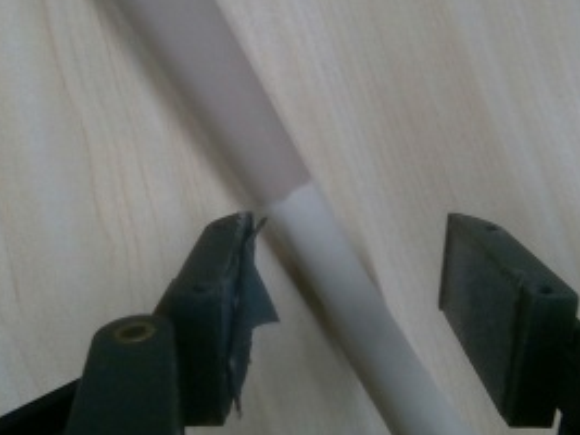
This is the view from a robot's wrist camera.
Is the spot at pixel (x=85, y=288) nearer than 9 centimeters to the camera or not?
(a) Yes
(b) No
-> b
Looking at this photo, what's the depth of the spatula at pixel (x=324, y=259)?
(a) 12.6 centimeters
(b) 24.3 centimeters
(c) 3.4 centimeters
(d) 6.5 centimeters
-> a
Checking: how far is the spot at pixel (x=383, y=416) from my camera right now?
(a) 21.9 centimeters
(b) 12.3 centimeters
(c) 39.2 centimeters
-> b
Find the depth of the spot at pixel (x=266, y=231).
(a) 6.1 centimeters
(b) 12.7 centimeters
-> b
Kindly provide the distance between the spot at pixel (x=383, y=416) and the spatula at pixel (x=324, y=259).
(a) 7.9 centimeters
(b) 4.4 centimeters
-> b
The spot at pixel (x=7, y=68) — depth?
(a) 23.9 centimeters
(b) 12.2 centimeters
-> b
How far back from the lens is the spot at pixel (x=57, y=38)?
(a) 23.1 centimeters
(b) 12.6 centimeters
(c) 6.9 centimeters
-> b
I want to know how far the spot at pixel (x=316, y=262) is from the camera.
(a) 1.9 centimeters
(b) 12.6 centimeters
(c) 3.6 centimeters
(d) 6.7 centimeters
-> b
